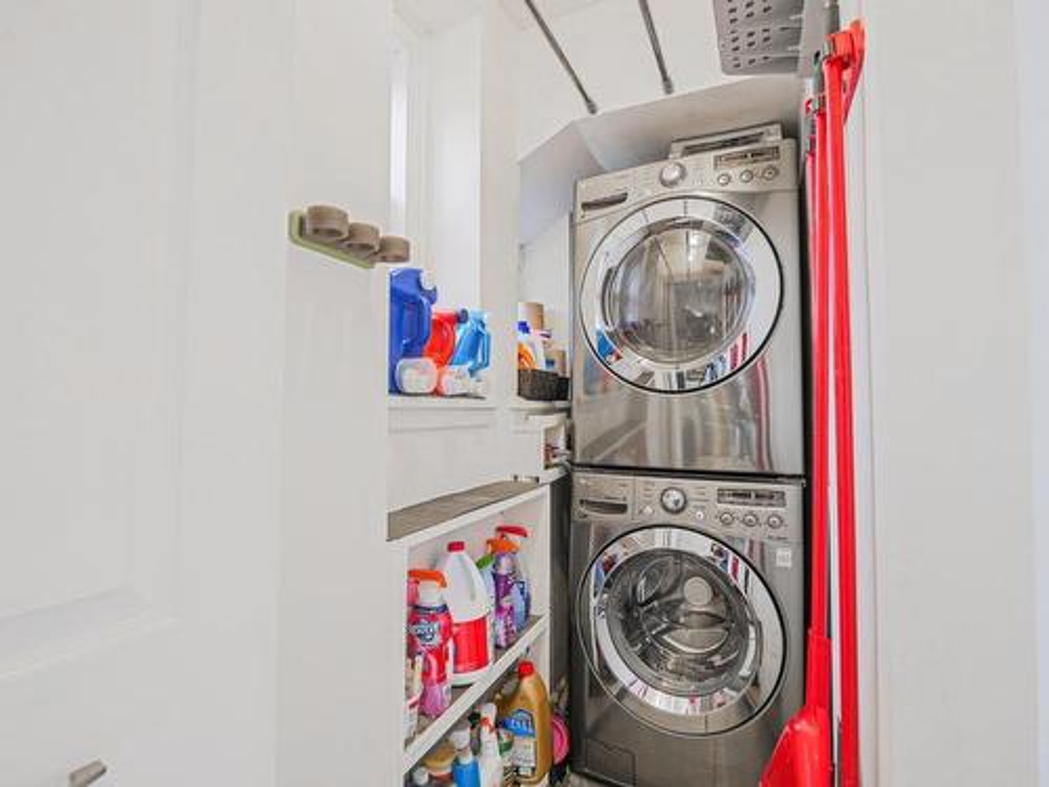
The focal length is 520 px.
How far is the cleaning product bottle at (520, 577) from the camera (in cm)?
160.1
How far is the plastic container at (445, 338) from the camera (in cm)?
135.3
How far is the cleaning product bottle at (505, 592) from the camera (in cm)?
147.4
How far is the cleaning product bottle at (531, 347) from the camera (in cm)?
196.5
